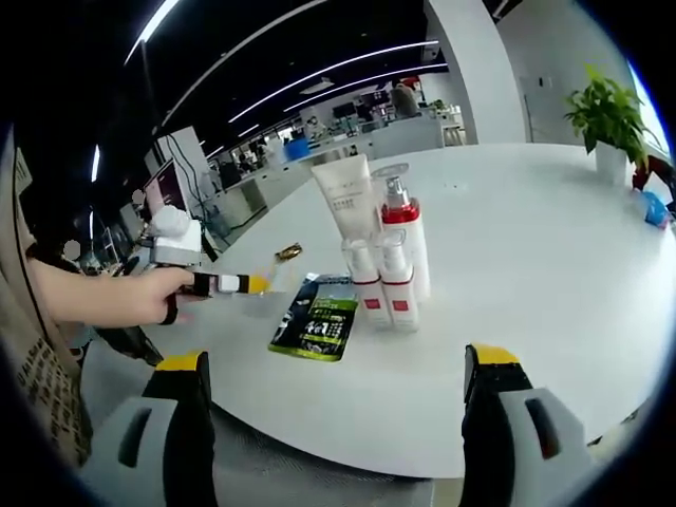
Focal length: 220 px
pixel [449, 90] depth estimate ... 12.2 ft.
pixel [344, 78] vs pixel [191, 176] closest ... Pixel [191, 176].
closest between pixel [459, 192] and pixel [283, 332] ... Pixel [283, 332].
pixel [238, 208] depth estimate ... 11.4 ft.
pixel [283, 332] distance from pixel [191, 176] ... 15.0 ft.
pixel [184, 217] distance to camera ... 0.8 ft.
